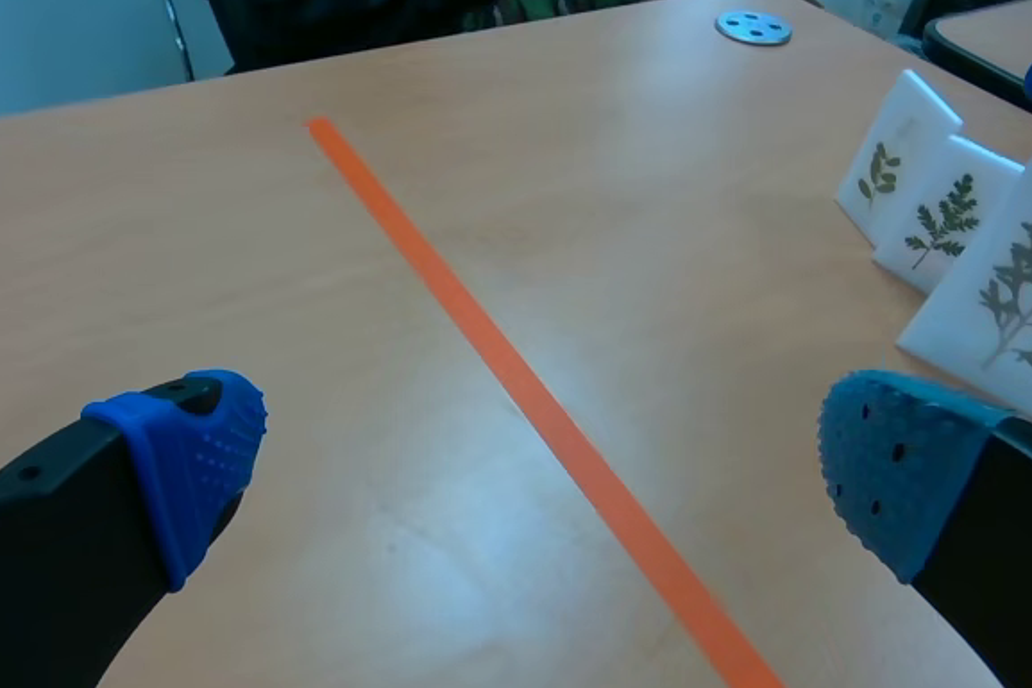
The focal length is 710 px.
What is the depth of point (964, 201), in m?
0.399
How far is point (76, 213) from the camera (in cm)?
43.2
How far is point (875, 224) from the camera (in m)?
0.460
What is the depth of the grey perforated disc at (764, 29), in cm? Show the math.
Real size ≈ 7.1 cm
Opposite edges: (716, 21), (792, 34)
Apparent size = √((792 − 716)² + (34 − 21)²) = 77 px
Depth = focal length × real size / apparent size = 710 × 7.1 / 77 = 65.5 cm
